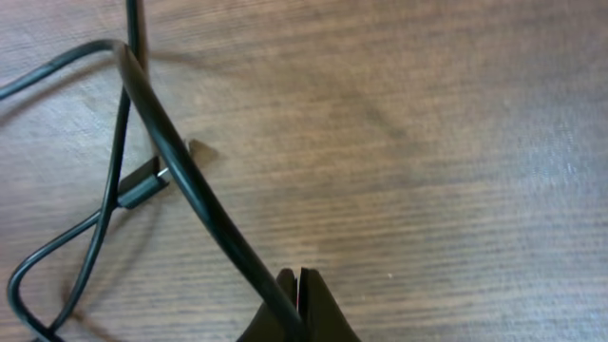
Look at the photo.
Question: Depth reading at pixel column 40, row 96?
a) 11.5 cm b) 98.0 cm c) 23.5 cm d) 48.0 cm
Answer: a

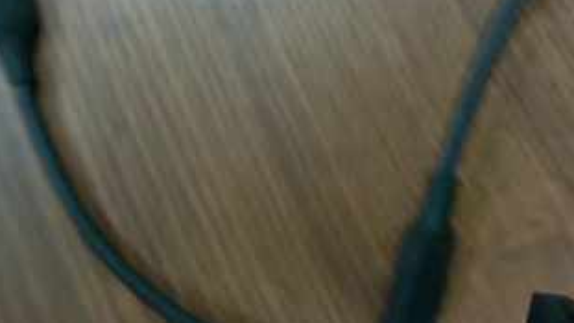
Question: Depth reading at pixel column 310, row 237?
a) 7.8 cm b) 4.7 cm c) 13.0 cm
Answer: c

